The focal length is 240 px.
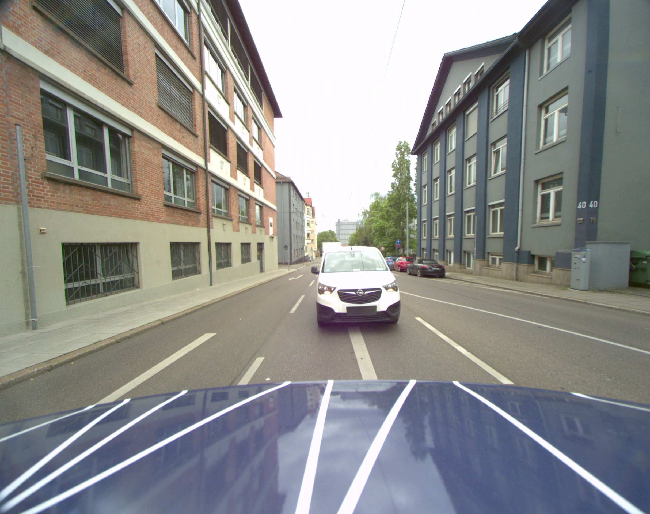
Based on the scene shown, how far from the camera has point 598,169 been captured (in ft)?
30.9

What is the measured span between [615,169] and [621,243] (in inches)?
119

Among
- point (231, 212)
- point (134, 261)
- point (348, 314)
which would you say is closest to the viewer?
point (348, 314)

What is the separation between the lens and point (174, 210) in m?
10.2

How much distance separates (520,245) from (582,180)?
14.0ft

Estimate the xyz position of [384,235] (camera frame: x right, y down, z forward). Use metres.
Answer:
(12.43, -4.46, 50.67)

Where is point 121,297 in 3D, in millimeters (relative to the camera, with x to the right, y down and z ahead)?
(-6367, 1256, 7800)

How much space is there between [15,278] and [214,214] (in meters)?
9.42

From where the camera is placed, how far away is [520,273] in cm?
1303

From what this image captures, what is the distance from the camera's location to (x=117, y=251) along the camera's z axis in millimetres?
7964

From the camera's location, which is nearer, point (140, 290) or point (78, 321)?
point (78, 321)

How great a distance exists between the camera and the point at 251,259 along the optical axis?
2002 centimetres

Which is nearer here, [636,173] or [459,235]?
[636,173]

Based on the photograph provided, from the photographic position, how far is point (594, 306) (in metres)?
7.61

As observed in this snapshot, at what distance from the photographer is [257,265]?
840 inches

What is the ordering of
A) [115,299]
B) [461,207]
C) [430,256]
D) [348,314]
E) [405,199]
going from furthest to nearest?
[405,199]
[430,256]
[461,207]
[115,299]
[348,314]

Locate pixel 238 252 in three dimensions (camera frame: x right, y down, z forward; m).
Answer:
(-5.98, -0.33, 17.13)

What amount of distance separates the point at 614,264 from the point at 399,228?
3142 cm

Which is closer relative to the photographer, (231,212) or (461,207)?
(231,212)

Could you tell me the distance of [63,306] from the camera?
607cm

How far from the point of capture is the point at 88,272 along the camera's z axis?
6.84 meters

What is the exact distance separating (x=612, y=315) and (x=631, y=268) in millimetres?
4401

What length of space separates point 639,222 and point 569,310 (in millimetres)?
6489
